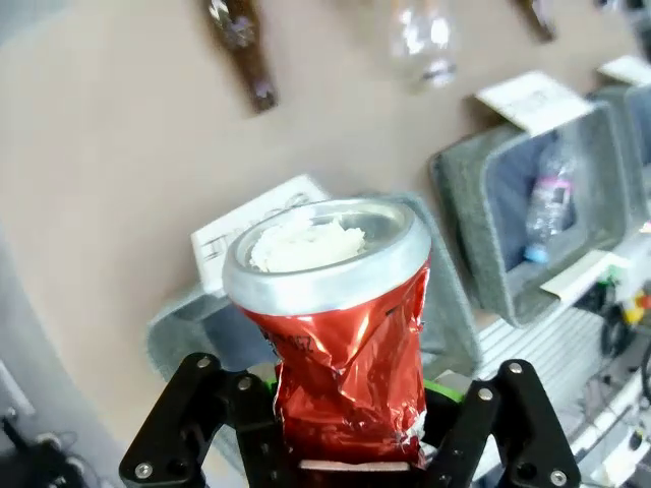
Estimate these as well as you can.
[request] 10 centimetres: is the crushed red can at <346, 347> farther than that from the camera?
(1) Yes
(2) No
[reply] 2
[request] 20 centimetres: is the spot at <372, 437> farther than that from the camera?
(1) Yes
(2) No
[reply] 2
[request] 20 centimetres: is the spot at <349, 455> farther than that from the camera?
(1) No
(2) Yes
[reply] 1
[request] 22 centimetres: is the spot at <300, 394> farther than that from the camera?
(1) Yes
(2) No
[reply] 2
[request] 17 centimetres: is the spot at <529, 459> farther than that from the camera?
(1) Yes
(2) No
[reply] 2
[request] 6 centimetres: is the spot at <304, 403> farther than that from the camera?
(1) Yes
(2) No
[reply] 1
